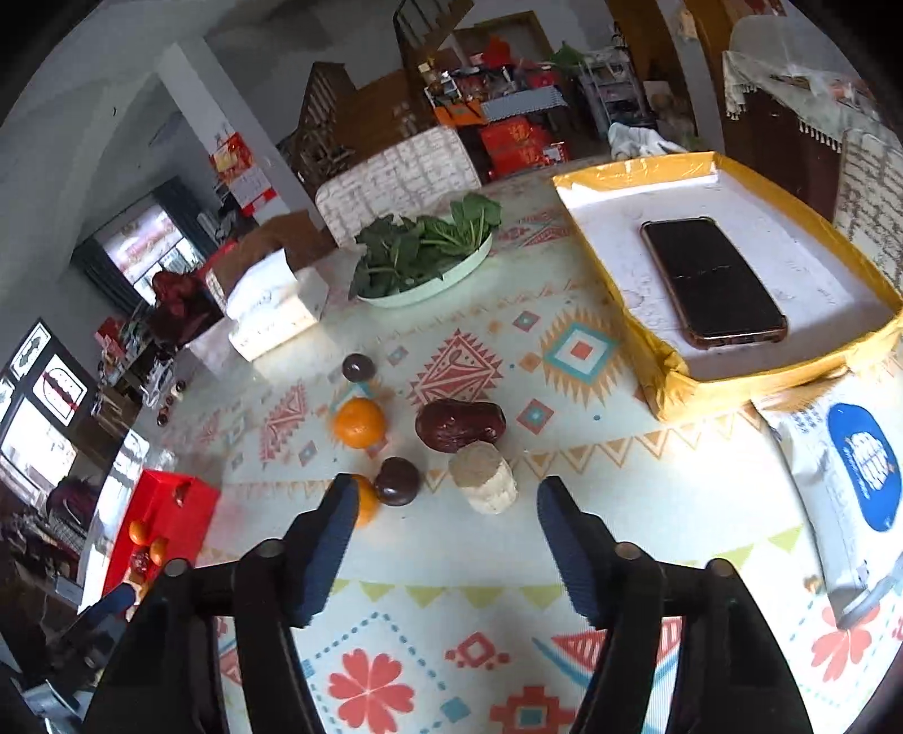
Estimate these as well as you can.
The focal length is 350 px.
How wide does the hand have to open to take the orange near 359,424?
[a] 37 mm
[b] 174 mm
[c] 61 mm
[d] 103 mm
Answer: [a]
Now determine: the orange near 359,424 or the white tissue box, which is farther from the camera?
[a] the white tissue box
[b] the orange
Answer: [a]
